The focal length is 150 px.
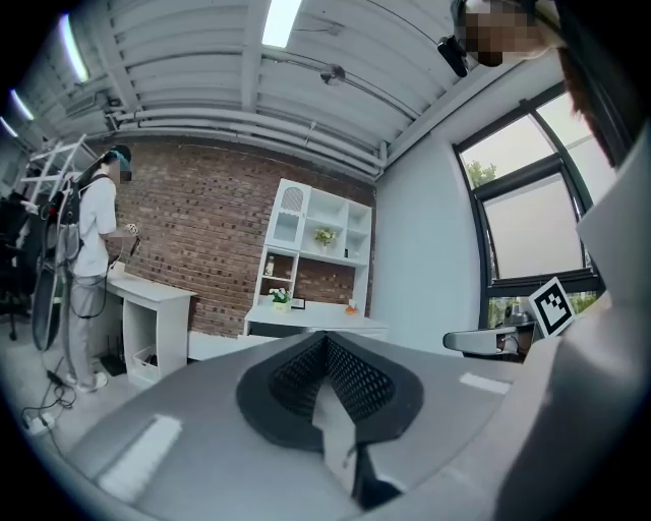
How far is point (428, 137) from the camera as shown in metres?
1.302

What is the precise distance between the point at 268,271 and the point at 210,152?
64.43 inches

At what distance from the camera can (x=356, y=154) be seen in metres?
1.572

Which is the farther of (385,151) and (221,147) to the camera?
(385,151)

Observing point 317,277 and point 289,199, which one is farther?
point 317,277

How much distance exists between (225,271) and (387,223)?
74.87 inches

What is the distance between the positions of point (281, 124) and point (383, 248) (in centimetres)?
181.8

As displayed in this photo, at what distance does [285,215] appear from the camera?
1.290m

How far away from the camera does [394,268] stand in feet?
5.232

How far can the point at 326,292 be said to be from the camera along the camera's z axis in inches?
65.26

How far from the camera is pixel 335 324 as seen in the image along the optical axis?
1.002m

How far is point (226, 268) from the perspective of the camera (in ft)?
4.378

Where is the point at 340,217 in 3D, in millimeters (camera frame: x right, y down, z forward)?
(167, -446, 1648)

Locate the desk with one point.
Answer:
[316, 328]

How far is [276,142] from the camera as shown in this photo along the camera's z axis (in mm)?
1515

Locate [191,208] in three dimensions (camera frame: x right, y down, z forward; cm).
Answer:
(-137.7, -51.6, 125.7)

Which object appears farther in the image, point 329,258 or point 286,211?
point 329,258

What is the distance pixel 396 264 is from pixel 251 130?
7.121ft
